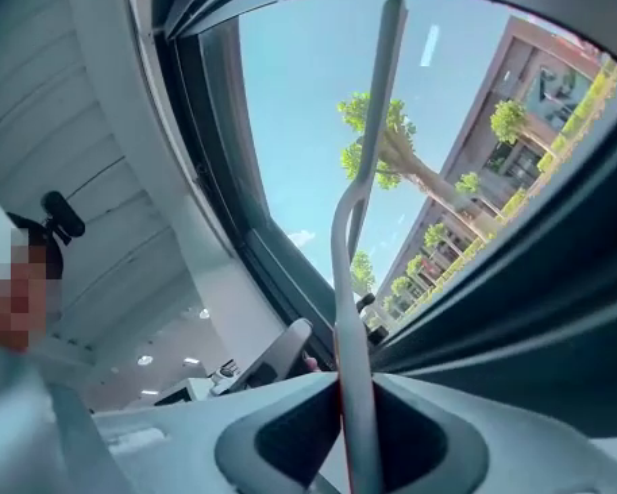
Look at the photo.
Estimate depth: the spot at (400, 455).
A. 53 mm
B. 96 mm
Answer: A.
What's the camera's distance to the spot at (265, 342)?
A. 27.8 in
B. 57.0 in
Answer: A.
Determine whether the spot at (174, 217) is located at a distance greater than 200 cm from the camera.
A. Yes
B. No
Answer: B.
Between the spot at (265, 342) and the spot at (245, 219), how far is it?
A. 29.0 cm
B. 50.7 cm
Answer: B.
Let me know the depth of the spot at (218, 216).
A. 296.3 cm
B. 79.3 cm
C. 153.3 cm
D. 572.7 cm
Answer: B.
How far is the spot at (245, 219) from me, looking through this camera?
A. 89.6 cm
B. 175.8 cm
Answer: A.
